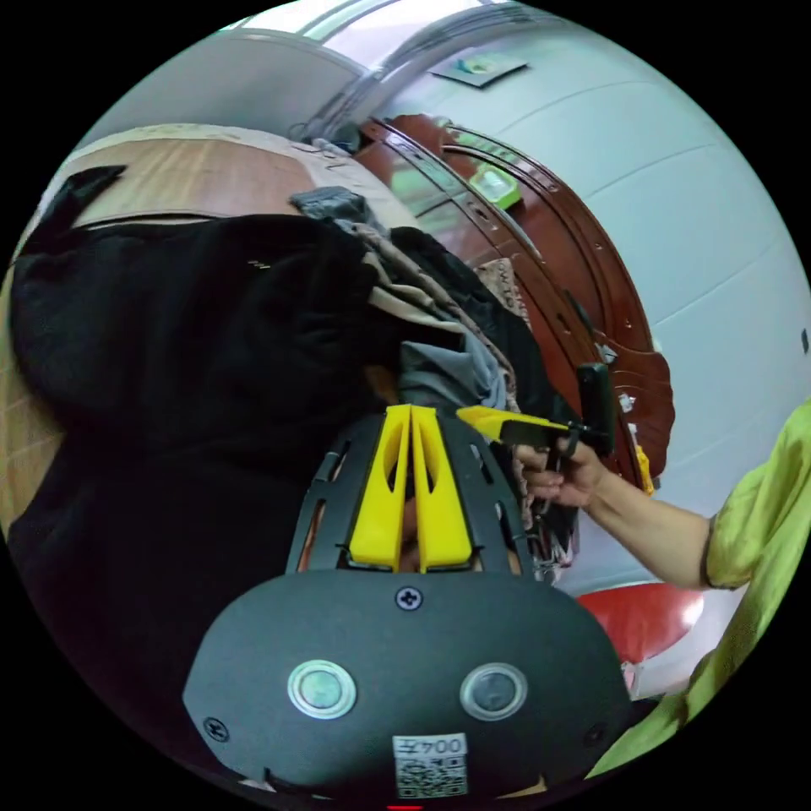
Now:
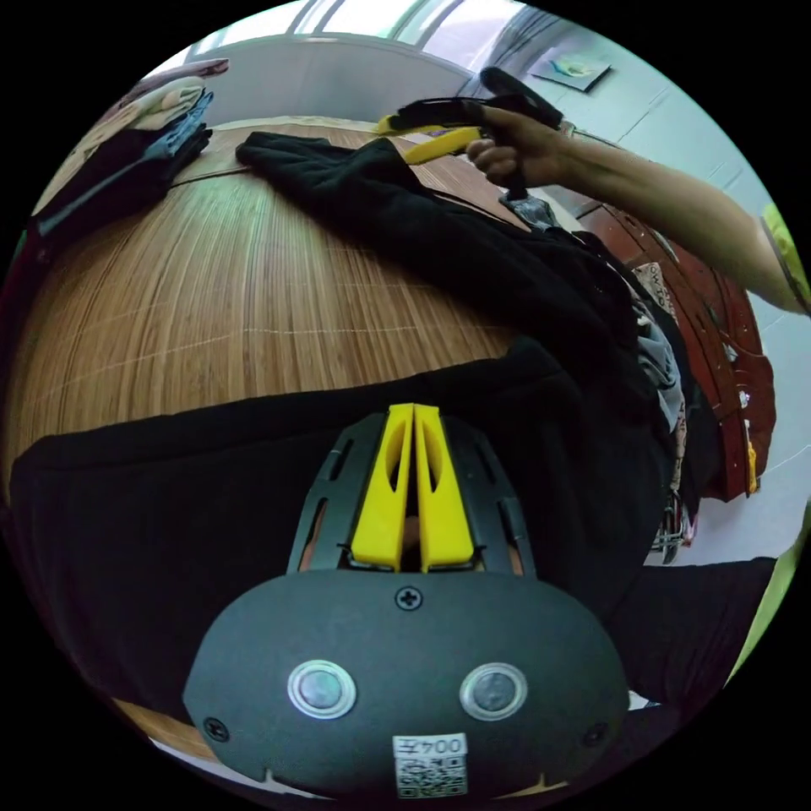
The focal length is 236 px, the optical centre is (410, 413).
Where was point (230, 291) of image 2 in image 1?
out of view
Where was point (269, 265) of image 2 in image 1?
out of view
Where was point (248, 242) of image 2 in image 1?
out of view
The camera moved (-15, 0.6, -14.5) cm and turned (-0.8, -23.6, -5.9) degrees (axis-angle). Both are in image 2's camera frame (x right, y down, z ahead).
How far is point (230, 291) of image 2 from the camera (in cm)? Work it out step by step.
In image 1: out of view, so can't triangulate
Depth by eye ≈ 21.3 cm
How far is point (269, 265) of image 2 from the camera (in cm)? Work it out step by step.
In image 1: out of view, so can't triangulate
Depth by eye ≈ 24.2 cm
